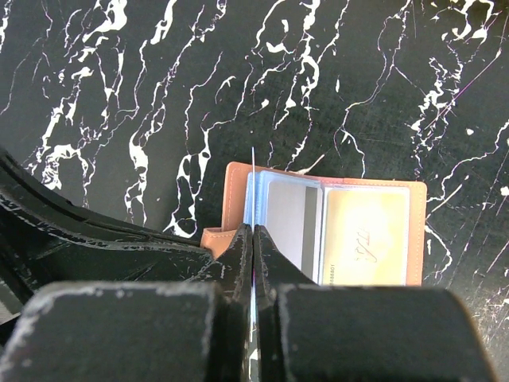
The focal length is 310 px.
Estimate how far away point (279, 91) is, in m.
0.256
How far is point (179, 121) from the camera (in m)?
0.272
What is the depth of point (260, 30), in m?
0.263
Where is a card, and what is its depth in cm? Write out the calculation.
Position in the image: (364, 239)
Opposite edges: (323, 234), (407, 237)
Apparent size = √((407 − 323)² + (237 − 234)²) = 84 px
Real size ≈ 6.0 cm
Depth = focal length × real size ÷ apparent size = 310 × 6.0 ÷ 84 = 22.1 cm
